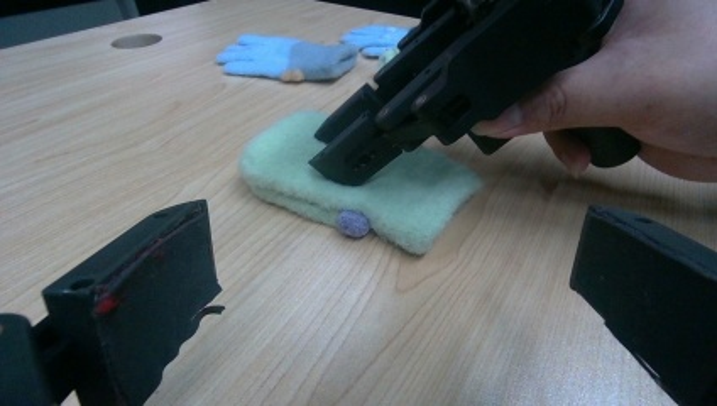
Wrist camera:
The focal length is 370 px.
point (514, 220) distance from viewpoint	0.184 metres.
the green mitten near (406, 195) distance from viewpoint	0.172 metres.
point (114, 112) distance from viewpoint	0.268 metres.
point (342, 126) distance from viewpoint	0.191 metres.
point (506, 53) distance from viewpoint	0.122 metres.
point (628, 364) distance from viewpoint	0.128 metres.
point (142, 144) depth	0.235 metres.
